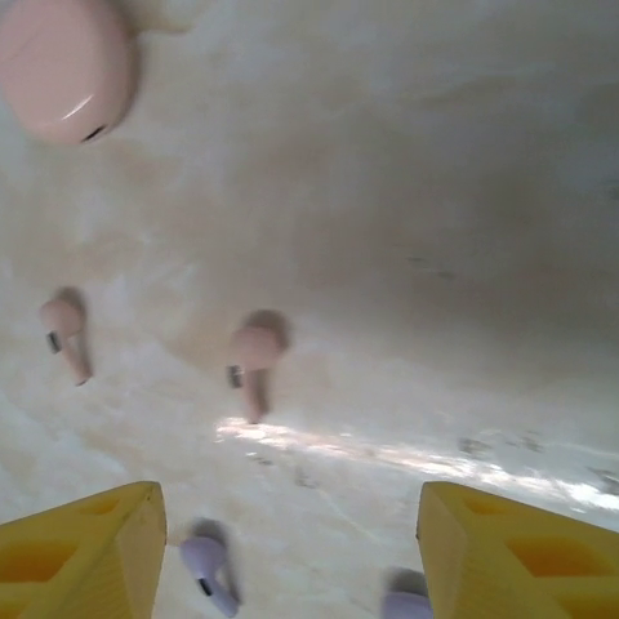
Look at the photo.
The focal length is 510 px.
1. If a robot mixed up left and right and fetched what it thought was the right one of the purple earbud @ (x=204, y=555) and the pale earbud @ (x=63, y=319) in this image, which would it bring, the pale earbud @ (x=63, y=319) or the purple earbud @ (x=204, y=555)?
The pale earbud
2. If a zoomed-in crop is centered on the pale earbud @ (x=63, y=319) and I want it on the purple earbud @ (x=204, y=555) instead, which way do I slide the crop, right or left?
Right
